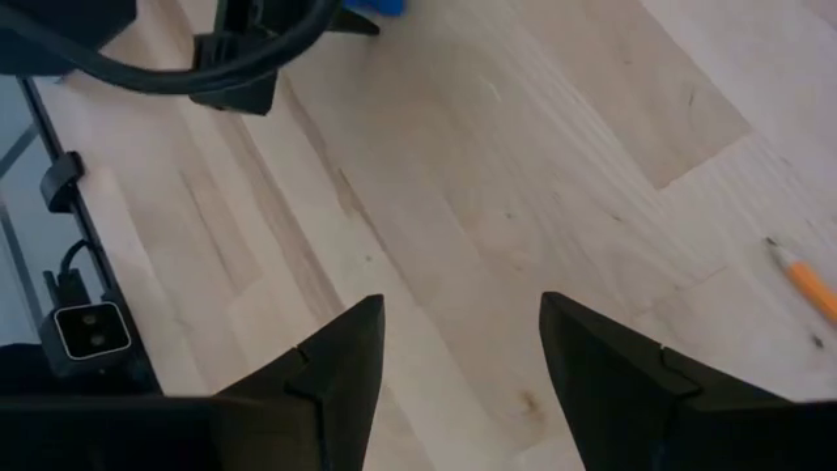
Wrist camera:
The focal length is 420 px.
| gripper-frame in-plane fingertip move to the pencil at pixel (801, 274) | 15.7 cm to the right, then 2.4 cm down |
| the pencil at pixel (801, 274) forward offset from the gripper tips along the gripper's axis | 7.1 cm |
